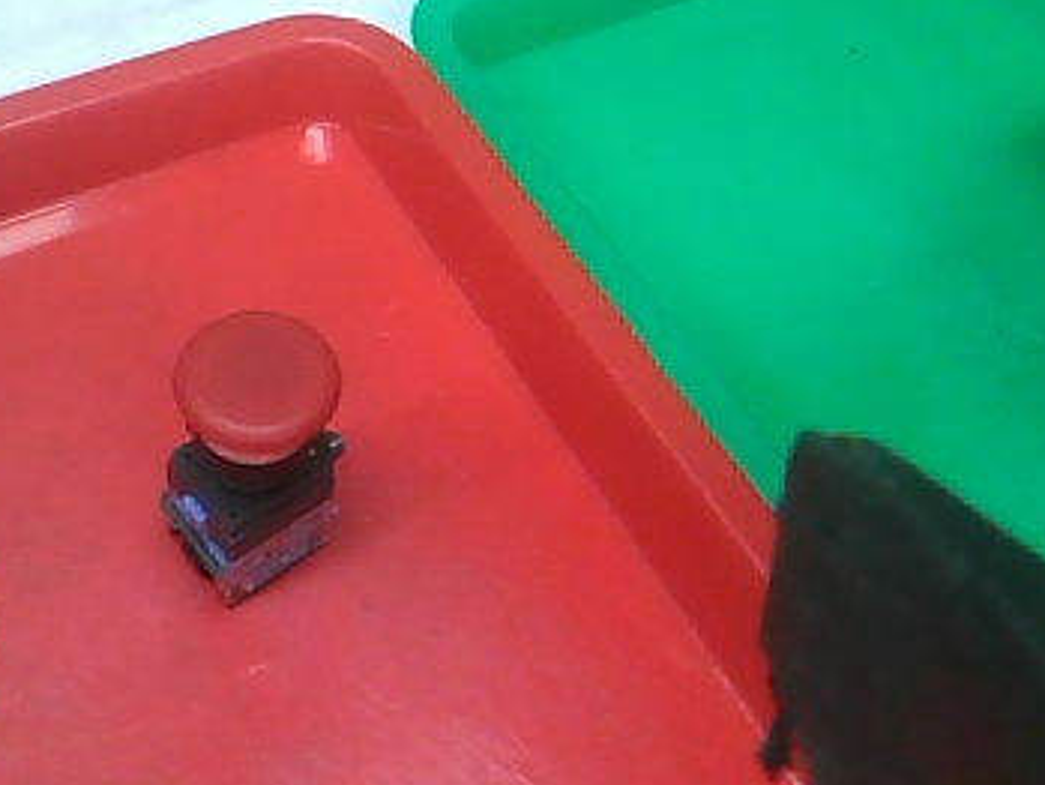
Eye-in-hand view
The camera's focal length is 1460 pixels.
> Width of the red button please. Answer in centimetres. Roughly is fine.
Around 4cm, I'd say.
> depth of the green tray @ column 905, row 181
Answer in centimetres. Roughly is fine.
It's 50cm away.
